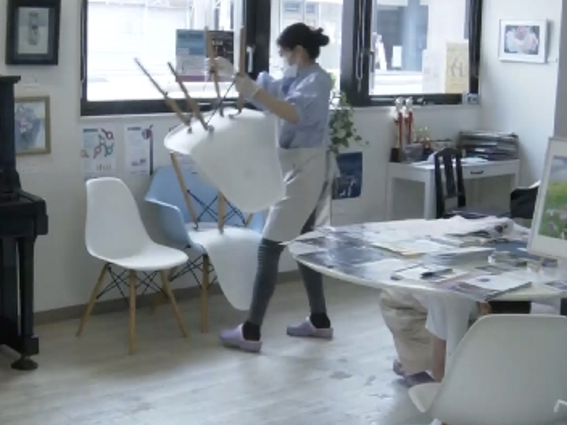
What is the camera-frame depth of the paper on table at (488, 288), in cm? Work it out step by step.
Edge pixels: (445, 286), (530, 283)
Actual size across the view ≈ 24.9 cm
Apparent size = √((530 − 445)² + (286 − 283)²) = 85 px
Focal length ≈ 990 px
Distance from the camera = focal length × actual size ÷ apparent size = 990 × 24.9 ÷ 85 = 290.0 cm
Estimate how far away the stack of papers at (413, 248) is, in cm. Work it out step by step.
Edge pixels: (371, 243), (446, 246)
Actual size across the view ≈ 25.5 cm
Apparent size = √((446 − 371)² + (246 − 243)²) = 75 px
Distance from the camera = focal length × actual size ÷ apparent size = 990 × 25.5 ÷ 75 = 336.6 cm
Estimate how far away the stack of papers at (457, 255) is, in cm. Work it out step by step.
Edge pixels: (421, 260), (491, 252)
Actual size across the view ≈ 22.9 cm
Apparent size = √((491 − 421)² + (260 − 252)²) = 70 px
Distance from the camera = focal length × actual size ÷ apparent size = 990 × 22.9 ÷ 70 = 323.9 cm
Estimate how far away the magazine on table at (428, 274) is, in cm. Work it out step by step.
Edge pixels: (392, 273), (466, 273)
Actual size across the view ≈ 22.5 cm
Apparent size = 466 − 392 = 74 px
Distance from the camera = focal length × actual size ÷ apparent size = 990 × 22.5 ÷ 74 = 301.0 cm
